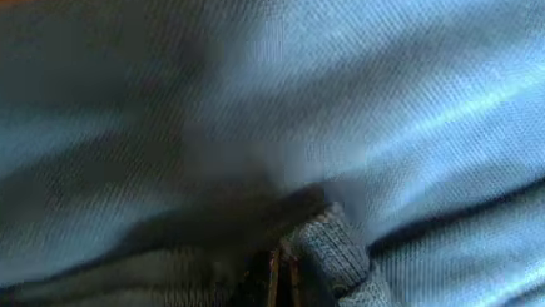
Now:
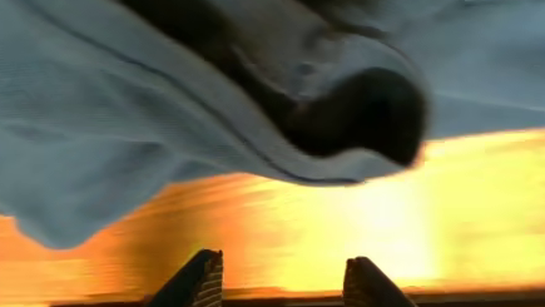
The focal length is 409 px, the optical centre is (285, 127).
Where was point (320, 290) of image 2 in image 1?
out of view
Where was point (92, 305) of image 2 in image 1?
out of view
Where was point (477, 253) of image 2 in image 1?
out of view
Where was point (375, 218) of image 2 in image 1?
out of view
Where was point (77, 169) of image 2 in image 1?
out of view
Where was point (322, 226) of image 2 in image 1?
out of view
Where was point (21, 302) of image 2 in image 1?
out of view
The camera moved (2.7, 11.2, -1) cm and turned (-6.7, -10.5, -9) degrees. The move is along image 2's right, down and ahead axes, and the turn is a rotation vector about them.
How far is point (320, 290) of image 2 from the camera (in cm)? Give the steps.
Match in image 1: out of view, so can't triangulate
Estimated depth ≈ 35.6 cm
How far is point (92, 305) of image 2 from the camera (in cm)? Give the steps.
Match in image 1: out of view, so can't triangulate
Estimated depth ≈ 40.8 cm
